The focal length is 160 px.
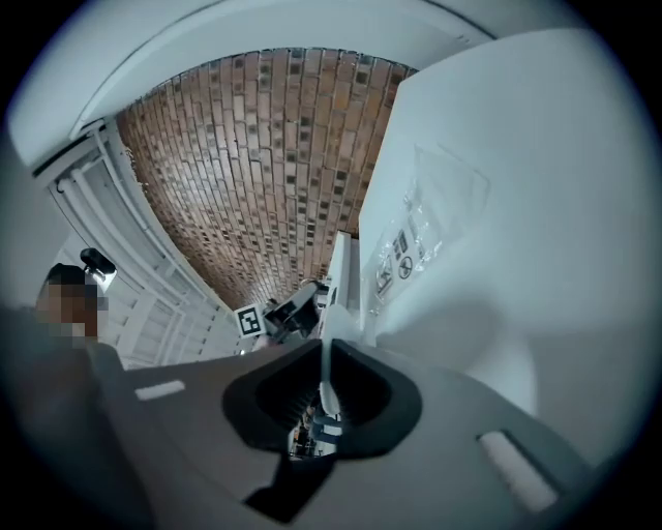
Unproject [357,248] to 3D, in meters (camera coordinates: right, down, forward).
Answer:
(0.155, -0.079, 0.869)

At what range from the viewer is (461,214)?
13.7 cm

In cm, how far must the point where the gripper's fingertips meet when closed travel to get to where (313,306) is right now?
24.5

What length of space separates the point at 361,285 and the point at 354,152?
1.785 ft

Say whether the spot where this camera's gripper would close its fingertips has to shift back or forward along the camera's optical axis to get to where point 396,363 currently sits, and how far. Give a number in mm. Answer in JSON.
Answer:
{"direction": "back", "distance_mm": 37}

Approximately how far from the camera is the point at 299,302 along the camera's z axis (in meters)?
0.320

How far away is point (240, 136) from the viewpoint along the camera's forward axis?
1.752 feet

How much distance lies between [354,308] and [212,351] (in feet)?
11.867

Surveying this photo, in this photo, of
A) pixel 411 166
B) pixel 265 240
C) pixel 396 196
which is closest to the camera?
pixel 411 166

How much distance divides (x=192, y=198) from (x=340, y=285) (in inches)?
43.42

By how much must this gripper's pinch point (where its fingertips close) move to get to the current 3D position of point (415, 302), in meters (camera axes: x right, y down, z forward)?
(0.127, 0.003, 0.094)

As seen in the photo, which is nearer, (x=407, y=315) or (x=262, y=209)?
(x=407, y=315)

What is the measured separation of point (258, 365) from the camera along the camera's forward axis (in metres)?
0.062

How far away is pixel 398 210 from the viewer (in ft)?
1.015

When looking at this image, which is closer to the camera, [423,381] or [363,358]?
[423,381]

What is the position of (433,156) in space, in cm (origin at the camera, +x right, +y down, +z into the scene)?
(16.3, -16.6, 19.0)

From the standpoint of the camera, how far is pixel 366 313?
39.3 cm

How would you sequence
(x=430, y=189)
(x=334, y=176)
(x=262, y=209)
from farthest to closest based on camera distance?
(x=262, y=209) > (x=334, y=176) > (x=430, y=189)

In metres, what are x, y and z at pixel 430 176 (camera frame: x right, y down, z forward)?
(0.156, -0.133, 0.199)

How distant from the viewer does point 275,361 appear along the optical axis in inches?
2.78

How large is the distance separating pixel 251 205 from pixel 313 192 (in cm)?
38.9

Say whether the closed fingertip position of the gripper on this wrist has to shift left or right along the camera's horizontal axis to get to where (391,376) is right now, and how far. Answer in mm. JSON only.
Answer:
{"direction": "right", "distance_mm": 35}

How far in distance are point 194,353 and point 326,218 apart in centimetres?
327.8

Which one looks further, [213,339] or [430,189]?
[213,339]

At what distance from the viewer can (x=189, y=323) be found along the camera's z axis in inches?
77.04

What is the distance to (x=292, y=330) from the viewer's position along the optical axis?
31.9cm

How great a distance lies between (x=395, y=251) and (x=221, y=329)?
3940mm
